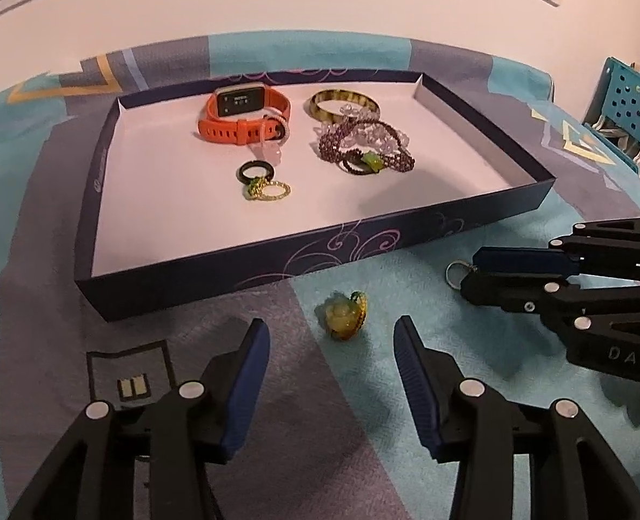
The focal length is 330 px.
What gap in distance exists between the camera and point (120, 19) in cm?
22.4

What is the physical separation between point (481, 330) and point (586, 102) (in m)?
0.879

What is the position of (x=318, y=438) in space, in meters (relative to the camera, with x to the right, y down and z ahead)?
(-0.001, 0.067, 0.113)

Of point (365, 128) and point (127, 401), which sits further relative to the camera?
point (365, 128)

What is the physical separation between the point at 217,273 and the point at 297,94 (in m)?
0.199

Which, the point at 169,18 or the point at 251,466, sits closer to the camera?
the point at 251,466

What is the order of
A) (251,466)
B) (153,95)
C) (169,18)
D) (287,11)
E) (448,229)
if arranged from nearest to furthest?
1. (251,466)
2. (448,229)
3. (153,95)
4. (169,18)
5. (287,11)

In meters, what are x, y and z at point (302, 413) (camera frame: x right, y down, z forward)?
(-0.007, 0.059, 0.118)

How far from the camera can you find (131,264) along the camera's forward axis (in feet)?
0.482

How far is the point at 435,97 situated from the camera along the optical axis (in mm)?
287

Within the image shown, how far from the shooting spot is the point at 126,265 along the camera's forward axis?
0.146 m

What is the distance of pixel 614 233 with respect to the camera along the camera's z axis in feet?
0.429

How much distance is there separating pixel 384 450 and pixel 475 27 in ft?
1.740

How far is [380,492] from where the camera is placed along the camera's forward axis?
0.100 metres

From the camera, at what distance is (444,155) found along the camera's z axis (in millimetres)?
243

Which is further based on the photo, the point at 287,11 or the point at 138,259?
the point at 287,11

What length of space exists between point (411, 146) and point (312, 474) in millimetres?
232

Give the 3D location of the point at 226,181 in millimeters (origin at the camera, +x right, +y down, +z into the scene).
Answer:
(-57, -47, 193)

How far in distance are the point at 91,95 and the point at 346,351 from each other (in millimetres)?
346

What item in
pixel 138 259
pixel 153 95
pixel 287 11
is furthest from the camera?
pixel 287 11

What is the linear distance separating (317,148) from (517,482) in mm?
232

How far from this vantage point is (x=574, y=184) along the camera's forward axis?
25.5cm

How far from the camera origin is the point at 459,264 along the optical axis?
0.175 metres
